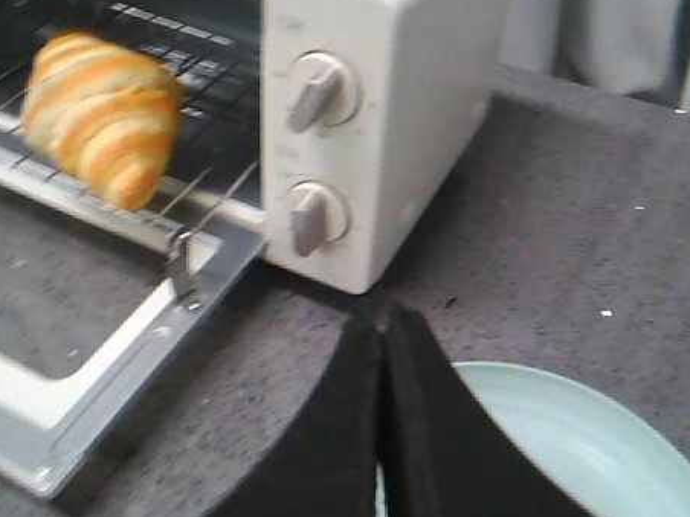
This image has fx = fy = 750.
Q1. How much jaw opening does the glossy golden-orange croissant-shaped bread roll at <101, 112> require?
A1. Approx. 82mm.

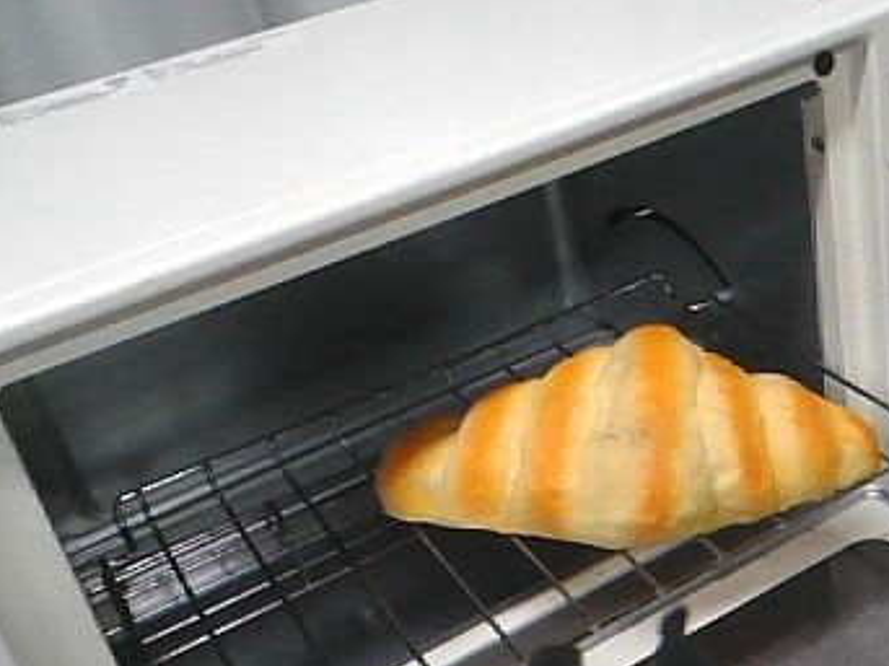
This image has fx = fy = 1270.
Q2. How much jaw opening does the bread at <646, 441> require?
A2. Approx. 63mm.

